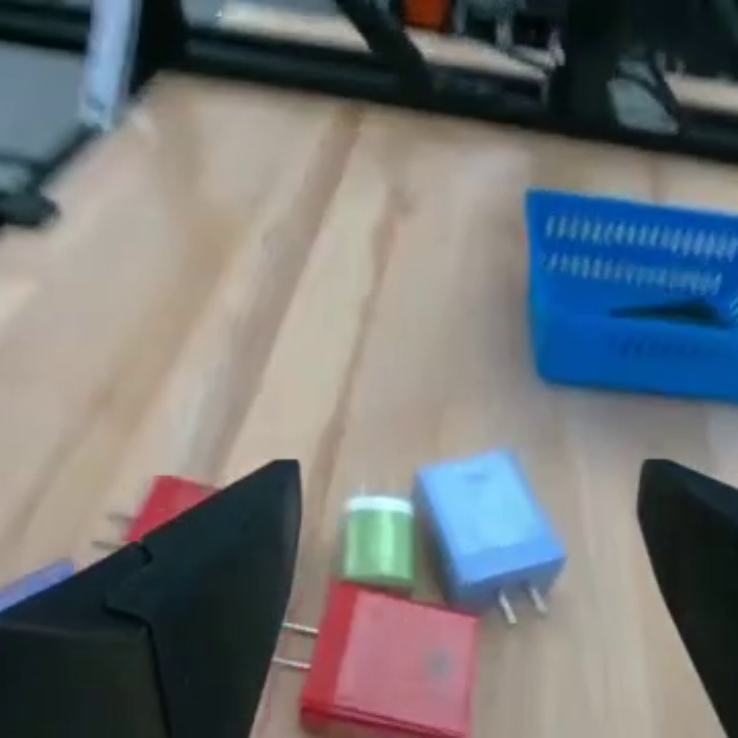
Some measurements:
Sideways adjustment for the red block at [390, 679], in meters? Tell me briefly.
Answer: It comes to 0.015 m to the left.
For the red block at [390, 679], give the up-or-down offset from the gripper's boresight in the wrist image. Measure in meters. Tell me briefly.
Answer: I'd say 0.112 m down.
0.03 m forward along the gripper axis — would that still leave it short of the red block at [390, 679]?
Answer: yes
